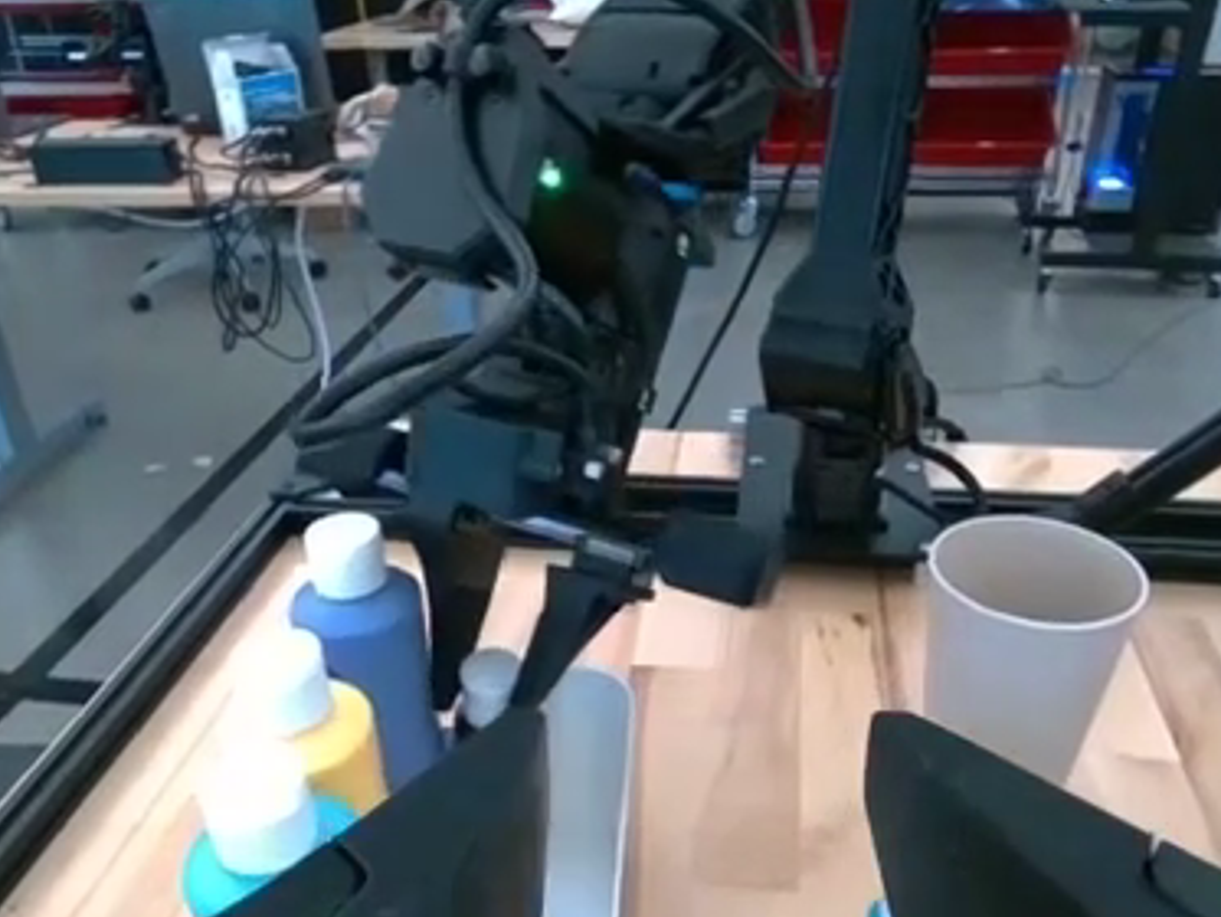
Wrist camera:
Prompt: Does dragging the white cap near column 342, row 542 leftward take it away from the middle of the image?
Response: Yes.

Prompt: Sweeping sideways from the photo's centre, which direction gets you to the small teal bottle near column 270, row 820 before you hit the edge, right or left?
Response: Left.

Prompt: Within the frame, could more equal-width items be lined up side by side to the left of the small teal bottle near column 270, row 820 than to its right?
Response: No.

